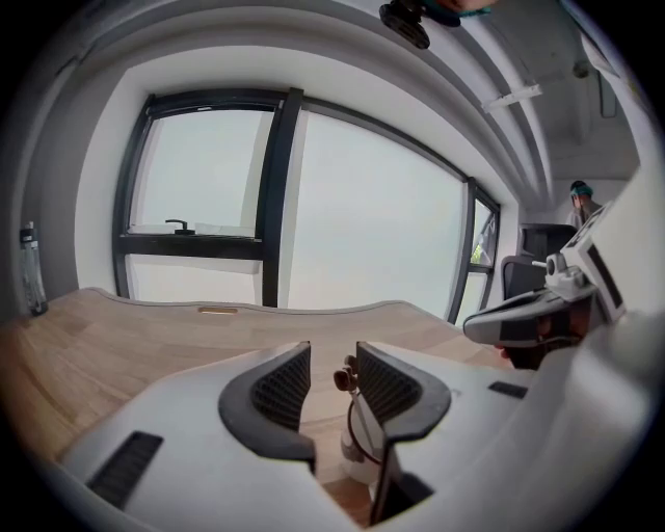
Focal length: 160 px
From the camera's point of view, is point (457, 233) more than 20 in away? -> yes
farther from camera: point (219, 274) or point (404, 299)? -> I'd go with point (404, 299).
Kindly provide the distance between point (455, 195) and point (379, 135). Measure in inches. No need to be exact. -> I'd say 37 in.
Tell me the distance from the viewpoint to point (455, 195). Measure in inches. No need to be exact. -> Somewhere near 47 in.
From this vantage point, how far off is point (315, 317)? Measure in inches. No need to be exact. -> Maybe 17 in.
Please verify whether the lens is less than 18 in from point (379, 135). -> no
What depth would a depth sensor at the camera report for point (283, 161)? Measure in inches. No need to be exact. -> Roughly 25 in from the viewpoint.
